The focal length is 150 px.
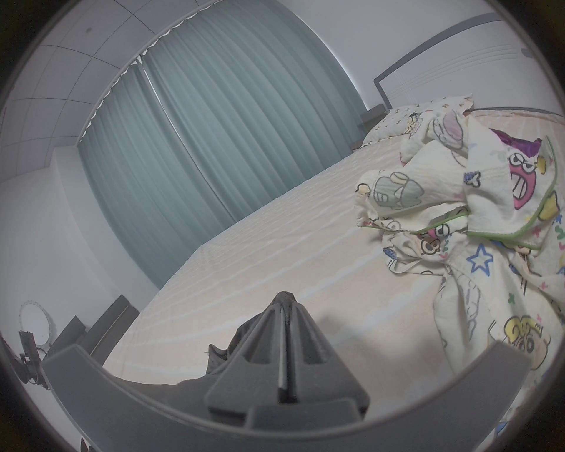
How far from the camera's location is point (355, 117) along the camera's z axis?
1.222 meters

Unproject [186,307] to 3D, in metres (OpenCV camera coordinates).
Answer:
(-0.269, 0.226, 0.352)

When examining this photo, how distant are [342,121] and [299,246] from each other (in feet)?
4.910

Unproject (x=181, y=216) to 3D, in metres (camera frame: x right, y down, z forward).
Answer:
(-1.096, -0.105, 1.469)

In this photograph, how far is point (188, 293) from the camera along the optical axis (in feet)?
1.427

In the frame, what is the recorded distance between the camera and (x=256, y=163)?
4.317 feet

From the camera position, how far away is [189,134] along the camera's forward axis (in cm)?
117.2

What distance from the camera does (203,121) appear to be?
114.5 centimetres

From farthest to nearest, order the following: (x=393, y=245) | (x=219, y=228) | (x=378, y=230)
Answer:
(x=219, y=228) > (x=378, y=230) > (x=393, y=245)

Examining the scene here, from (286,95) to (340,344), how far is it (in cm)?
162.0

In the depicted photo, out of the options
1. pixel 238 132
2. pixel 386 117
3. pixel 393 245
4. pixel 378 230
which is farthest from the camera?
pixel 238 132

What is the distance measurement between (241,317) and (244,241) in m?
0.396

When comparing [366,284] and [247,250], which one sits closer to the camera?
[366,284]

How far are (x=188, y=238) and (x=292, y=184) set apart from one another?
1286 millimetres

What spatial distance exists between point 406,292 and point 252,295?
232 millimetres

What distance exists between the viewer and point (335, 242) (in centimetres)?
25.9

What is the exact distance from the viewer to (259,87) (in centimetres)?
106.8

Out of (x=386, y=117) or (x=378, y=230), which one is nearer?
(x=378, y=230)

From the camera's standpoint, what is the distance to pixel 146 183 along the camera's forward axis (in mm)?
1299

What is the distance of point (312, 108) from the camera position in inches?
45.84

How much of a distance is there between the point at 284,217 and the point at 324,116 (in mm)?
1234

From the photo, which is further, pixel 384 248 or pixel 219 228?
pixel 219 228

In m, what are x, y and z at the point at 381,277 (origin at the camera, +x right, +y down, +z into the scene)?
(0.113, 0.058, 0.151)
